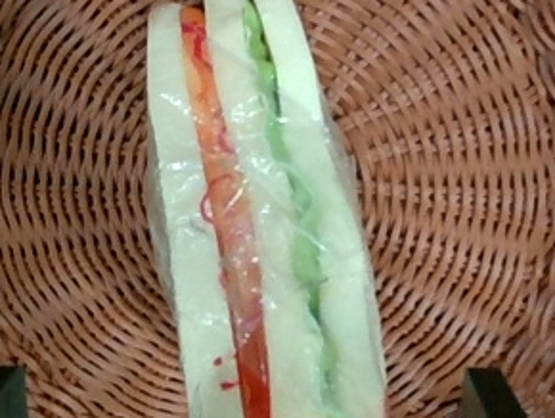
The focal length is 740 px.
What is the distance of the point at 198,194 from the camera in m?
0.200

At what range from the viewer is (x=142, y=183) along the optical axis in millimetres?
270

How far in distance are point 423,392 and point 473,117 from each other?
105 mm

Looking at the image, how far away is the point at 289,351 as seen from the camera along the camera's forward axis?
0.574 ft

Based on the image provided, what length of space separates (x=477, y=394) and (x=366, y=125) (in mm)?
140

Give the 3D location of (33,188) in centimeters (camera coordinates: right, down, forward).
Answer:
(-9.0, -0.8, 27.7)

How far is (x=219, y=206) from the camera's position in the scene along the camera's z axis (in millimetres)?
197

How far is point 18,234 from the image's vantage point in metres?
0.281

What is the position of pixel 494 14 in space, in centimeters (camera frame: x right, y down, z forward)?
(7.6, -6.8, 25.0)

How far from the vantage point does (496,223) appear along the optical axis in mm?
265

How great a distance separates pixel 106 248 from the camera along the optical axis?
27.9 cm

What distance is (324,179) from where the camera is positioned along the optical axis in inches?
7.97

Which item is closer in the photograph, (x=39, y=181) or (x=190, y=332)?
(x=190, y=332)

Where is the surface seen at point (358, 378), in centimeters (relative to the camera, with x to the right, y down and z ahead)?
(1.9, 3.9, 17.4)

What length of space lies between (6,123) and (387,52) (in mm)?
140

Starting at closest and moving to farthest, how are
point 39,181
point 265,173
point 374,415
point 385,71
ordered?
1. point 374,415
2. point 265,173
3. point 385,71
4. point 39,181

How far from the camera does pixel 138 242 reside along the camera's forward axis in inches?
10.96

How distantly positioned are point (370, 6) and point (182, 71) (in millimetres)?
73

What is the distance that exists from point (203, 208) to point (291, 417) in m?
0.059

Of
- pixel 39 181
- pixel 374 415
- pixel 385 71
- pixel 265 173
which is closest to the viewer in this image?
pixel 374 415

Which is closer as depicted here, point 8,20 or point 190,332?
point 190,332

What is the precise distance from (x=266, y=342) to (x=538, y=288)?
0.139 metres

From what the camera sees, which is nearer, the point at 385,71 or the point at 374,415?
the point at 374,415
